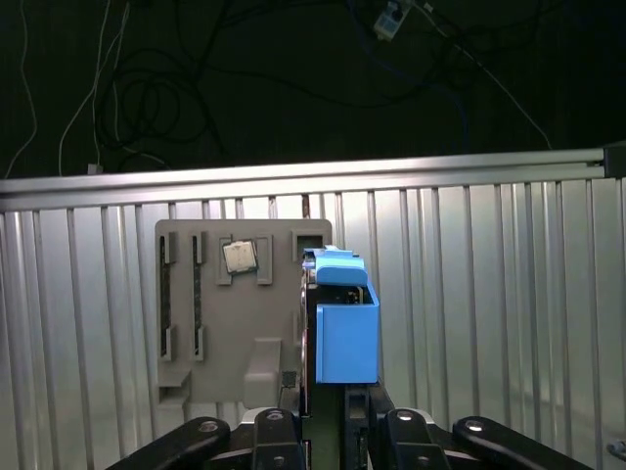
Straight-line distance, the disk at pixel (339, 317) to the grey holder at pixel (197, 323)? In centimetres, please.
Just about 35.8 cm.
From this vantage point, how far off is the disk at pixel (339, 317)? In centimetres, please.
12.2 cm, roughly.
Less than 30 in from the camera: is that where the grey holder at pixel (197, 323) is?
Yes.
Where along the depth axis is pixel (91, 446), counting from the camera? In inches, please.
18.2 in, roughly.
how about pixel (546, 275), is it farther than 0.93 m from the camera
No.
